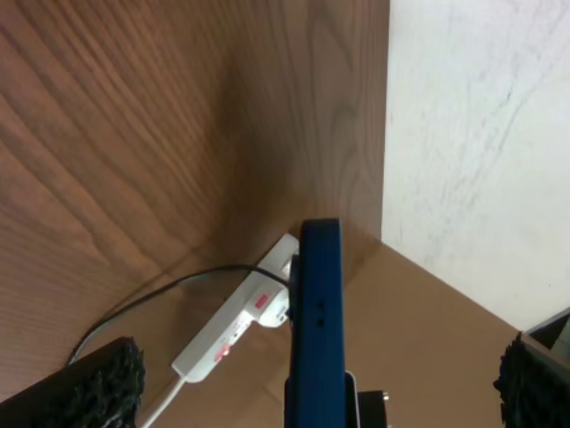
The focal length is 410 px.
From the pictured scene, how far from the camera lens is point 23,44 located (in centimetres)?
19.1

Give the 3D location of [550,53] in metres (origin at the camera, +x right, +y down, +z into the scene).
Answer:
(0.221, -0.134, 0.319)

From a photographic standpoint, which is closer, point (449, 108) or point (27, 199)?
point (27, 199)

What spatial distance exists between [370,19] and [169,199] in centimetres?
25.5

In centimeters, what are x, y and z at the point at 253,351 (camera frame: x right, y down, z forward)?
(-5.0, 22.5, 67.4)

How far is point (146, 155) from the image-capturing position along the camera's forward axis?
0.916 feet

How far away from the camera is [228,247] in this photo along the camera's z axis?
42.8 centimetres

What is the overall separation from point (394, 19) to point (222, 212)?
0.858 feet

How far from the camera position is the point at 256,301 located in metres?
0.469

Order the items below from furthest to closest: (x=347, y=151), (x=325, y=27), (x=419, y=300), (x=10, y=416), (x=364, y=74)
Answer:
(x=419, y=300) > (x=347, y=151) > (x=364, y=74) > (x=325, y=27) > (x=10, y=416)

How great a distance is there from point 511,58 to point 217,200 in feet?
0.956

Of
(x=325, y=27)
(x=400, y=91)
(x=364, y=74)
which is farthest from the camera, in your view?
(x=400, y=91)

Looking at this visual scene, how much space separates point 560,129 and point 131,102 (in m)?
0.372

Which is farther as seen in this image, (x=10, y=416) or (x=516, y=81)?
(x=516, y=81)

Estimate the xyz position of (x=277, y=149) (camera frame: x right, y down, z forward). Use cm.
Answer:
(-0.6, -6.2, 39.5)

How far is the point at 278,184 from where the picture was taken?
43.6cm

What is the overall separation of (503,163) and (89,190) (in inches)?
16.73

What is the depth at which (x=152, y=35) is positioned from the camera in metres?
0.234

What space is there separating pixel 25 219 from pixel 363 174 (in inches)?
17.99

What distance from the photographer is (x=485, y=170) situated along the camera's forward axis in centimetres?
49.2

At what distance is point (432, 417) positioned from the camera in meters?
0.746

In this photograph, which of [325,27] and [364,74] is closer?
[325,27]

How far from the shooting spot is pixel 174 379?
0.504 metres
